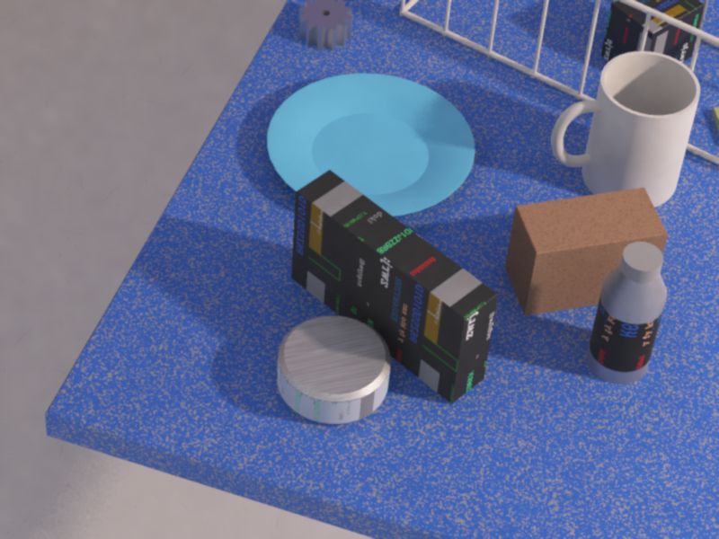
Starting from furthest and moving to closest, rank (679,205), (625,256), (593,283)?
(679,205), (593,283), (625,256)

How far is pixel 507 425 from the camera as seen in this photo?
4.733ft

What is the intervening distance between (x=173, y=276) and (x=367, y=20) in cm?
36.5

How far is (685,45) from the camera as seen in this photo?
1.725 meters

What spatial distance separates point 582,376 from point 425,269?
165 mm

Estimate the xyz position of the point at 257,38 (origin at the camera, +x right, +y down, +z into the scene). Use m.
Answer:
(-0.151, -0.344, 2.828)

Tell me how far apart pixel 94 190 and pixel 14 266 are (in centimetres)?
17.1

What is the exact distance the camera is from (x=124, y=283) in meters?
1.517

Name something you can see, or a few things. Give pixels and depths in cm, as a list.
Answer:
- can (333,369): 142.4 cm
- box (393,285): 142.6 cm

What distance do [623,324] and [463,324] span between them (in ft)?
0.424

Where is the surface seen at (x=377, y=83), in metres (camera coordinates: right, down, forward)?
(0.016, -0.163, 1.676)

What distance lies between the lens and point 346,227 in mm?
1435

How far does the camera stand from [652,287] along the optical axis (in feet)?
4.630

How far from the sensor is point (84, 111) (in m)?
2.697

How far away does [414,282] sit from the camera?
140.3 cm

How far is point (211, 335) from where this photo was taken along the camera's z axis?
4.874 ft

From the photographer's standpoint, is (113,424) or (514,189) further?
(514,189)

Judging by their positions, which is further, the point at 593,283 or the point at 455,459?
the point at 593,283
